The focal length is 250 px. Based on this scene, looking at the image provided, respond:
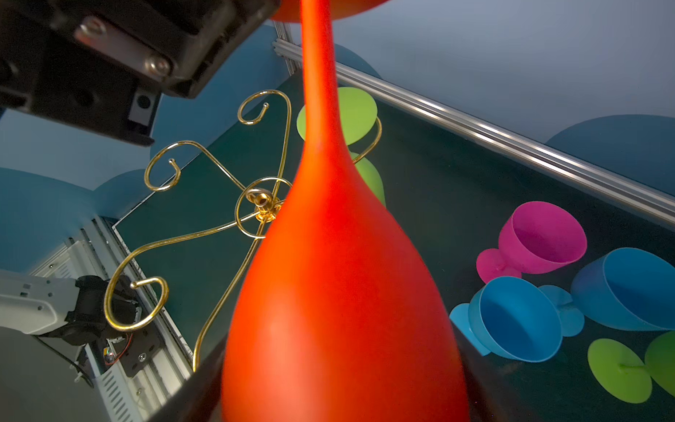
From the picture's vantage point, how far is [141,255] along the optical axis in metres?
0.588

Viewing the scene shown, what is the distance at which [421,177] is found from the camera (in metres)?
0.575

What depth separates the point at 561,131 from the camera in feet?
1.550

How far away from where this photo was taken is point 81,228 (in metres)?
0.650

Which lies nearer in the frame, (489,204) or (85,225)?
(489,204)

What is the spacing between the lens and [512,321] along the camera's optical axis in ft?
1.158

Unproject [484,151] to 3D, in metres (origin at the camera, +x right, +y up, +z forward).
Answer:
(0.355, 0.137, 0.583)

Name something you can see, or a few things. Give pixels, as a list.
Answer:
- green glass (358,114)
- gold wire wine glass rack (264,203)
- red wine glass (340,292)

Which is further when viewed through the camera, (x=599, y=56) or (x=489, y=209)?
(x=489, y=209)

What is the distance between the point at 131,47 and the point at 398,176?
0.548 m

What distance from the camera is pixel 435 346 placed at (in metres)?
0.064

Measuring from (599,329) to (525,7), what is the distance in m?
0.502

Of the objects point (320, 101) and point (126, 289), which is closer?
point (320, 101)

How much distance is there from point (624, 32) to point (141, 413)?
939 millimetres

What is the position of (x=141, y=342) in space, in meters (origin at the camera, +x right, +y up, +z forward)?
(-0.384, -0.239, 0.501)

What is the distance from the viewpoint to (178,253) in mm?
578

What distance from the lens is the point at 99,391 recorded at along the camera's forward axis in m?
0.476

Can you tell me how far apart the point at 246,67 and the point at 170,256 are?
54.9 cm
